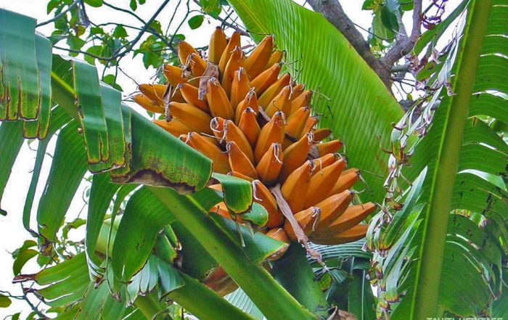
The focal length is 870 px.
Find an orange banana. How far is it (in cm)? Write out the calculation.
Position in the image: (342, 236)
Edges: (313, 241), (368, 228)
Apparent size = sqrt((368 - 313)^2 + (241 - 228)^2) = 57 px
Real size ≈ 12.7 cm
Depth = focal length * real size / apparent size = 870 * 12.7 / 57 = 193.8 cm
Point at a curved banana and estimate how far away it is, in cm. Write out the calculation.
Position in the image: (297, 186)
Edges: (291, 211), (306, 161)
Apparent size = sqrt((306 - 291)^2 + (211 - 161)^2) = 52 px
Real size ≈ 11.1 cm
Depth = focal length * real size / apparent size = 870 * 11.1 / 52 = 185.7 cm
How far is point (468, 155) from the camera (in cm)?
186.2
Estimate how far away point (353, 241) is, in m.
1.959
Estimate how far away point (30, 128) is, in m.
1.436
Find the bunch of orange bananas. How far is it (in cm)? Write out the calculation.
Position in the image: (260, 136)
Edges: (178, 47), (361, 236)
Apparent size = sqrt((361 - 178)^2 + (236 - 47)^2) = 263 px
Real size ≈ 59.3 cm
Depth = focal length * real size / apparent size = 870 * 59.3 / 263 = 196.2 cm
